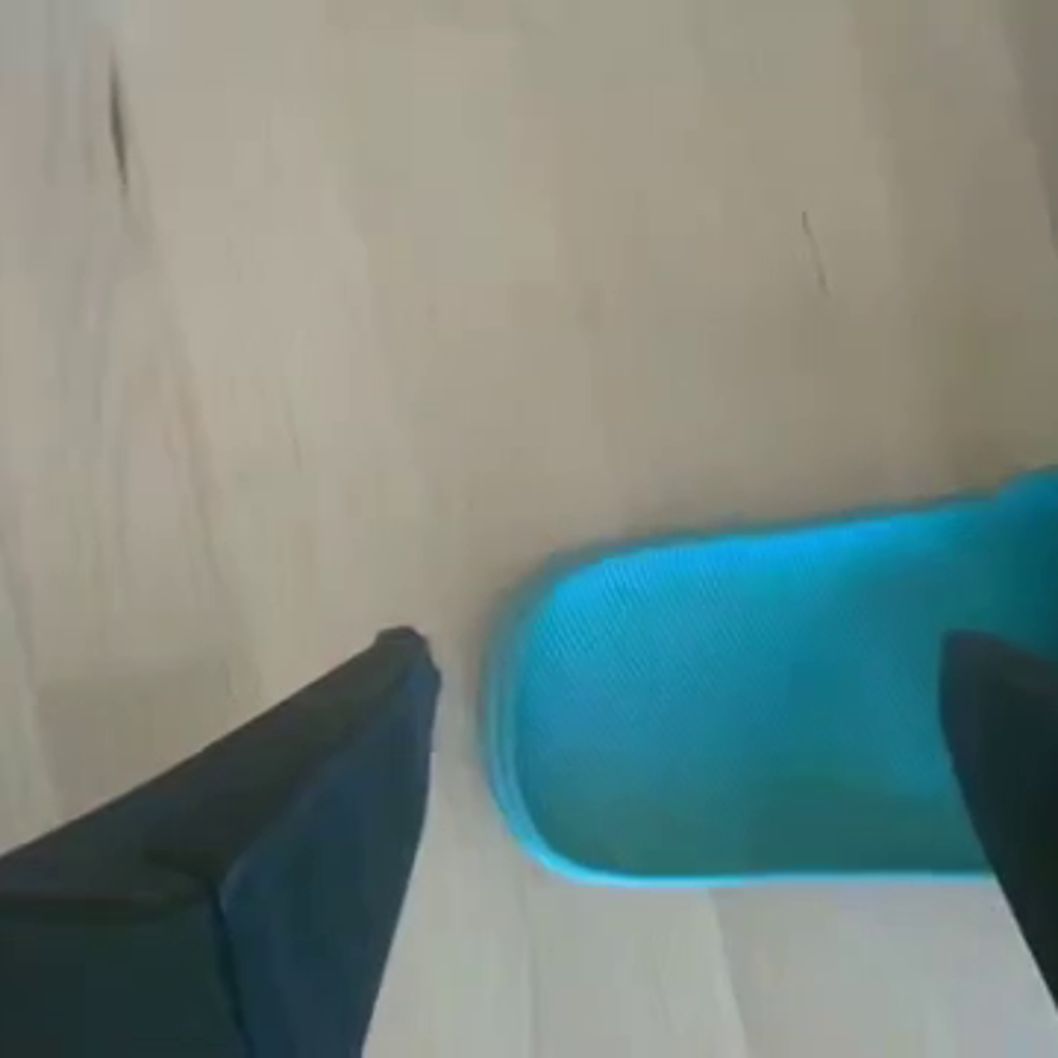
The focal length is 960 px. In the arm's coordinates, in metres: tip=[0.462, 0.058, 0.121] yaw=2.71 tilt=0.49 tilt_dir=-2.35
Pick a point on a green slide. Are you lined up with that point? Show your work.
Green slide: at (765, 700)
Going straight down, the gripper lands at: (556, 648)
Gap right in the picture ≈ 0.053 m
Gap up in the picture ≈ -0.013 m
Picture right, in the arm's axes = (cos(yaw), sin(yaw)) = (cos(2.71), sin(2.71)) = (-0.908, 0.418)
Picture up, in the arm's axes = (-sin(yaw), cos(yaw)) = (-0.418, -0.908)
Move = gap right × picture right + gap up × picture up = 0.053 × (-0.908, 0.418) + (-0.013) × (-0.418, -0.908) = (-0.043, 0.034) m
Target = tip + move = (0.462, 0.058) + (-0.043, 0.034) = (0.419, 0.092) m
Length of the move = √((-0.043)² + 0.034²) = 0.055 m
Lined up (within 0.02 m)? 0.055 ≥ 0.02, so no
